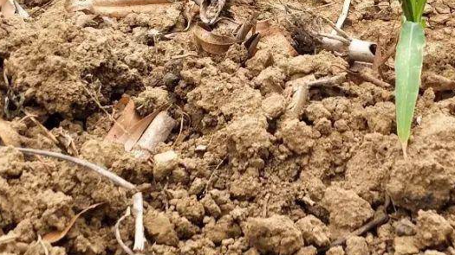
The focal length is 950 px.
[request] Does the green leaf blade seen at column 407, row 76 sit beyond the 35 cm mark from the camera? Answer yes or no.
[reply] yes
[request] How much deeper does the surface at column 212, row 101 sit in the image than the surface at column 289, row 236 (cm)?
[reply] about 10.4 cm
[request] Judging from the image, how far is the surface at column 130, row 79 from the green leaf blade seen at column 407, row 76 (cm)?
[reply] about 25.1 cm
